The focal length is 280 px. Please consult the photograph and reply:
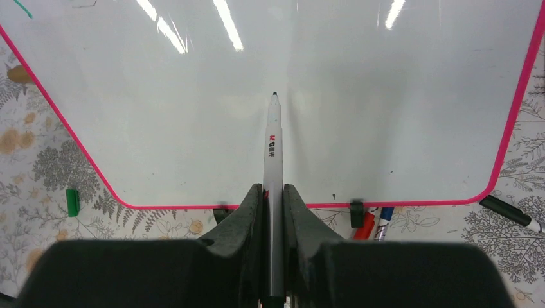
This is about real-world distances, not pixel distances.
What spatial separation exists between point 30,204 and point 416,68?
1.831 feet

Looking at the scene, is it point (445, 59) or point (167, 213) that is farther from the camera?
point (167, 213)

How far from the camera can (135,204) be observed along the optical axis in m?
0.353

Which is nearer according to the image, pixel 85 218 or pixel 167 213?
pixel 167 213

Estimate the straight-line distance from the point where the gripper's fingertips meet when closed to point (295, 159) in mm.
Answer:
126

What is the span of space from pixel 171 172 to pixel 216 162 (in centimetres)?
6.0

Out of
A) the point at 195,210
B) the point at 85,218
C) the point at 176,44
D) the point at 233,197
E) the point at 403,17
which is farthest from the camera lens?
the point at 85,218

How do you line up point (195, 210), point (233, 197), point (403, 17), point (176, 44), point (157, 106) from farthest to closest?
point (195, 210) > point (233, 197) > point (157, 106) > point (176, 44) > point (403, 17)

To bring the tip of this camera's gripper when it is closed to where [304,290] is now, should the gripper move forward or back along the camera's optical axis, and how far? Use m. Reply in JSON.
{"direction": "back", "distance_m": 0.095}

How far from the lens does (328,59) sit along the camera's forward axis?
21.4cm

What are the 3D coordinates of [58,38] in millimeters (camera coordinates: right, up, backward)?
(-177, 97, -224)

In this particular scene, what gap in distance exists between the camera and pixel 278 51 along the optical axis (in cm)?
21.4

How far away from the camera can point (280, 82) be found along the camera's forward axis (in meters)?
0.227

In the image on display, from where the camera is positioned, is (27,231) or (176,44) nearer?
(176,44)

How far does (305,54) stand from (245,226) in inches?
6.44

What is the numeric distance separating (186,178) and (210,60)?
143mm

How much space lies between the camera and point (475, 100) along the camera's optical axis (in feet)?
0.703

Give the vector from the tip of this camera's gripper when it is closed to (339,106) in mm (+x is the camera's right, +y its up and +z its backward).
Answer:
(54, 61, -85)

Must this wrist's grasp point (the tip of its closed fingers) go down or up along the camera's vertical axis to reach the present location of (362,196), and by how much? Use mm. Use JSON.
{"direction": "down", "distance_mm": 21}

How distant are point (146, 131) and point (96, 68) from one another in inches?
2.75

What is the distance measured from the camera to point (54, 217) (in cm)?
41.5

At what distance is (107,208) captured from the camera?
0.395m

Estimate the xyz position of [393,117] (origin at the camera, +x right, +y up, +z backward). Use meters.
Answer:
(0.099, 0.034, -0.232)

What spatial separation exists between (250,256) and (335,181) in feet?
0.702

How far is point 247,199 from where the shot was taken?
120 millimetres

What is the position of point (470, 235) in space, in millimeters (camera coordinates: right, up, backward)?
(198, -79, -279)

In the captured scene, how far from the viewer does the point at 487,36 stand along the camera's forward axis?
0.193 m
